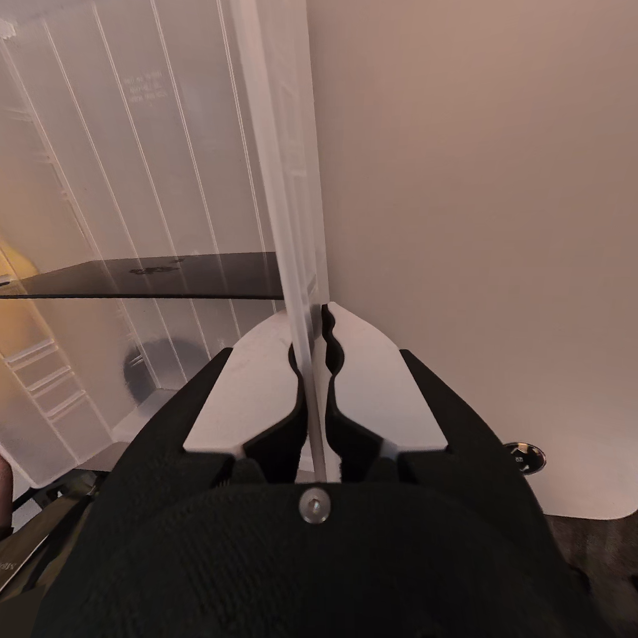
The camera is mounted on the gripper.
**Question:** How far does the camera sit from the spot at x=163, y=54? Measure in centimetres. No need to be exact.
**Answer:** 13 cm

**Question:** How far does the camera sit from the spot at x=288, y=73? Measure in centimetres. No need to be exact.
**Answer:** 8 cm

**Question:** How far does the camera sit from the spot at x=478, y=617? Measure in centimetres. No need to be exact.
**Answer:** 4 cm

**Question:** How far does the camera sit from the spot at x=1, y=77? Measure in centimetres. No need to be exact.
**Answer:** 14 cm

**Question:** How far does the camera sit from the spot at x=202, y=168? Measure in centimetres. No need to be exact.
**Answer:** 16 cm

